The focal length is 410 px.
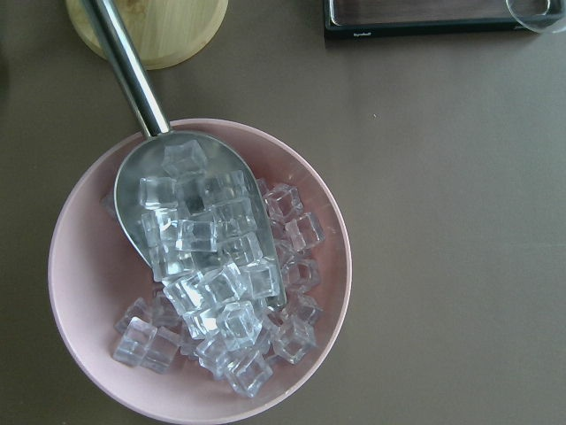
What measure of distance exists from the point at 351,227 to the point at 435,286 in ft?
0.295

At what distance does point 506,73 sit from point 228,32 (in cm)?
25.6

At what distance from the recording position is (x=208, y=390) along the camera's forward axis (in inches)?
11.59

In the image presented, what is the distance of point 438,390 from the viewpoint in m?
0.353

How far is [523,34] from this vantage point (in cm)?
37.2

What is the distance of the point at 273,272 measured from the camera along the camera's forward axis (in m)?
0.280

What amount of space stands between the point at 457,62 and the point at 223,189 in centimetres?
25.0

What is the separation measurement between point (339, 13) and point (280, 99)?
9.4 cm

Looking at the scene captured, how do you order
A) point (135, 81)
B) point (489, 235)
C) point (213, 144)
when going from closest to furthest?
point (135, 81)
point (213, 144)
point (489, 235)

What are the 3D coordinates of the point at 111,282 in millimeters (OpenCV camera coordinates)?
(-134, 55, 318)

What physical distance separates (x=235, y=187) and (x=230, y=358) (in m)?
0.119

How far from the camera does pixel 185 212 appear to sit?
28.2cm

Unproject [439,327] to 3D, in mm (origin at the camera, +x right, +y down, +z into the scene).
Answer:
(137, 101, 356)

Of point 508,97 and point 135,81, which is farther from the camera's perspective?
point 508,97

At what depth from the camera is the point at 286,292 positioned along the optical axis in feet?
1.032

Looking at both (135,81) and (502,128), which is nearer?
(135,81)

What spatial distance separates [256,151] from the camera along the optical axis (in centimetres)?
29.8

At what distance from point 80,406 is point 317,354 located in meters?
0.231

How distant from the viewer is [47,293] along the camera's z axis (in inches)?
14.24

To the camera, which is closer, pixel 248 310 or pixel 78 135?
pixel 248 310

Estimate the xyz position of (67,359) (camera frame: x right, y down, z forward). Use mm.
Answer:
(-190, 131, 358)

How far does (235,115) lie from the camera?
0.371 m

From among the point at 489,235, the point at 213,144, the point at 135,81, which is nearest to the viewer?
the point at 135,81
